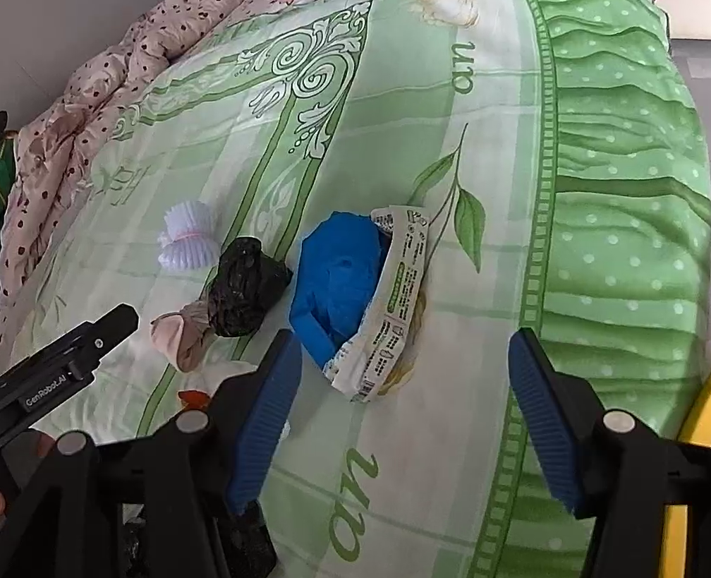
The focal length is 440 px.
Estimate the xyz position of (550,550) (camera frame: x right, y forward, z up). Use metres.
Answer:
(0.088, 0.168, -0.132)

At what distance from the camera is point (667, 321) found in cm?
19.5

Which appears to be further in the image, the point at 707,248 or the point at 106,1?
the point at 106,1

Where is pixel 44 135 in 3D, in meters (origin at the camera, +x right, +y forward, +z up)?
(-0.874, 0.910, 0.372)

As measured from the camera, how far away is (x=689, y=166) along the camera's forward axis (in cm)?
22.4

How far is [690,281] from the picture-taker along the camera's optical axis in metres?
0.198

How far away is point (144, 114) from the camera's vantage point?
747mm

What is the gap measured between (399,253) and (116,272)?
0.442 m

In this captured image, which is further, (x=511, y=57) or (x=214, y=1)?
(x=214, y=1)

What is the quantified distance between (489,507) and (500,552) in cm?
2.5

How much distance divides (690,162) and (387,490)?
28.9 centimetres

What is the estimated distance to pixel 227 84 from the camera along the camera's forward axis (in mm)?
601

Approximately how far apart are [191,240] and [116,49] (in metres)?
1.311

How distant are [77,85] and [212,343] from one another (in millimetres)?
1549

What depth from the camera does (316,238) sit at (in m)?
0.296

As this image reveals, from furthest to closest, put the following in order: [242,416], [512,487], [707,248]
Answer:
[707,248] → [512,487] → [242,416]

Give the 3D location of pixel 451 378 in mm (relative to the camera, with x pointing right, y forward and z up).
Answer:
(52, 234, -51)

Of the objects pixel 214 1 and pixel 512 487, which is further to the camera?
pixel 214 1

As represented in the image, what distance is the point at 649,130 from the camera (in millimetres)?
234

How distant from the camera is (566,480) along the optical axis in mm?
72

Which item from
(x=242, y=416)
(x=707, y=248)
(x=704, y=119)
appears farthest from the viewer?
(x=704, y=119)

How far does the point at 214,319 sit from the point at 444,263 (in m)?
0.186

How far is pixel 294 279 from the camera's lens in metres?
0.352
